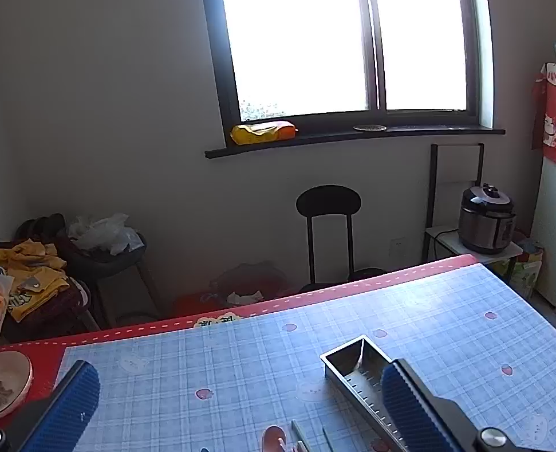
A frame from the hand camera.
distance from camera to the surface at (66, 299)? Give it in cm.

82 cm

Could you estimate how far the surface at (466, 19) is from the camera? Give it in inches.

58 in

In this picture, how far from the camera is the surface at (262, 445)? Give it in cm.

43 cm

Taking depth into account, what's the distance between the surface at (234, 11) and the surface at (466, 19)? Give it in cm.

125 cm

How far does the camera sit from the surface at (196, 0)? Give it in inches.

43 in

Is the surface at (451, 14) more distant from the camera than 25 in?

Yes

